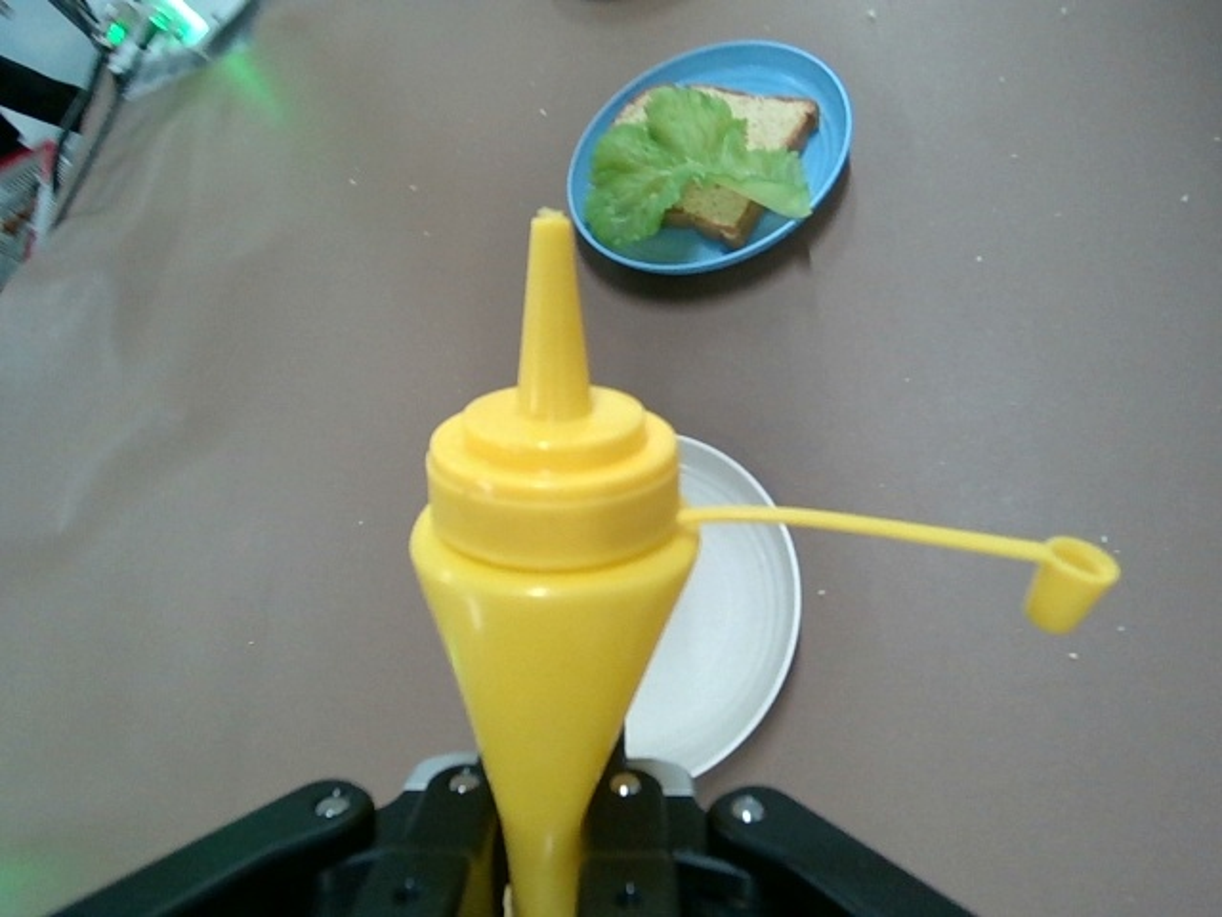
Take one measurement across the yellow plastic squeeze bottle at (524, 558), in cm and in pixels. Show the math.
True size ≈ 4.0 cm
Edges: (417, 522), (672, 609)
Size in pixels = √((672 - 417)² + (609 - 522)²) = 269 px
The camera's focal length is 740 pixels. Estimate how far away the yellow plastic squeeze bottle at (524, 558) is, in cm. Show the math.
Depth = focal length × true size / size in pixels = 740 × 4.0 / 269 = 11.0 cm
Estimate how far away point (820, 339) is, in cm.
44.5
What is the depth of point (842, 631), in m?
0.374
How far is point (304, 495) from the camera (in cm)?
54.1
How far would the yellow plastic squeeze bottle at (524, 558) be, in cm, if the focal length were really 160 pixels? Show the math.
Depth = focal length × true size / size in pixels = 160 × 4.0 / 269 = 2.4 cm
